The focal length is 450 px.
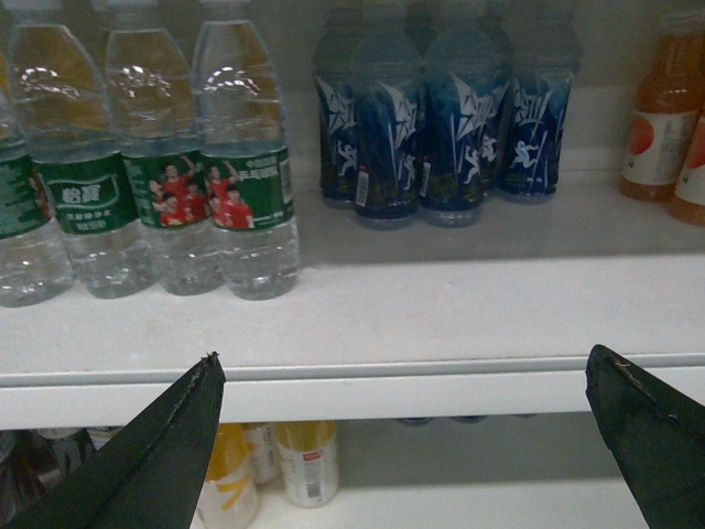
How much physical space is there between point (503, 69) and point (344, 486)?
1.633 ft

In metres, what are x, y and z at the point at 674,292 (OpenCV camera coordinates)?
(0.255, 0.012, 0.359)

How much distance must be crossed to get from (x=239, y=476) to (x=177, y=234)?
26.5 cm

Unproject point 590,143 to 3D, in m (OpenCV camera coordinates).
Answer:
(0.285, -0.167, 0.548)

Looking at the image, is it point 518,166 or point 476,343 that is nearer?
point 476,343

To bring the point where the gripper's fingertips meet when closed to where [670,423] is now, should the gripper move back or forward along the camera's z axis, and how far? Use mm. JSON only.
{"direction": "back", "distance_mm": 24}

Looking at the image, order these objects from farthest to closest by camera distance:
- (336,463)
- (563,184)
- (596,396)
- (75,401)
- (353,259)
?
(563,184), (336,463), (353,259), (75,401), (596,396)

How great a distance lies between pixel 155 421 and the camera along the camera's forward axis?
0.250 feet

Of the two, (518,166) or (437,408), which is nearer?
(437,408)

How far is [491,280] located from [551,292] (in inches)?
1.90

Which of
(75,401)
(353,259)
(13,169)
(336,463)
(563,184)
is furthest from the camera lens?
(563,184)

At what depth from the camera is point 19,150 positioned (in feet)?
1.045

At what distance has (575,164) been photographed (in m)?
0.561

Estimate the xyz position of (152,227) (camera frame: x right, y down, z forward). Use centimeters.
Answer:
(-15.7, -3.7, 33.0)

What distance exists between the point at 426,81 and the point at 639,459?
0.394 meters

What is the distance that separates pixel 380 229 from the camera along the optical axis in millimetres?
469

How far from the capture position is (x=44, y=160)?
302 mm

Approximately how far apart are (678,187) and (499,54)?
0.802ft

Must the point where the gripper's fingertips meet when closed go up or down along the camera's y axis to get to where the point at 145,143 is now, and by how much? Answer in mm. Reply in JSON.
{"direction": "up", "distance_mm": 113}

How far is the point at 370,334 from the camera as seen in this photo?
31.7cm

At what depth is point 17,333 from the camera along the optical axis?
1.061ft

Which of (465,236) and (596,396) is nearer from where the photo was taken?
(596,396)

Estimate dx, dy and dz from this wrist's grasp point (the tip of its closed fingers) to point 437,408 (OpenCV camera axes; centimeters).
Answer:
(4.1, 6.4, 19.3)

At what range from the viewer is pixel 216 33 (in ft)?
0.896

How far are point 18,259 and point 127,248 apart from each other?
0.079 meters

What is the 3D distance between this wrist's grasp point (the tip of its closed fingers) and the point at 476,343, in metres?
0.219

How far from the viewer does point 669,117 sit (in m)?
0.464
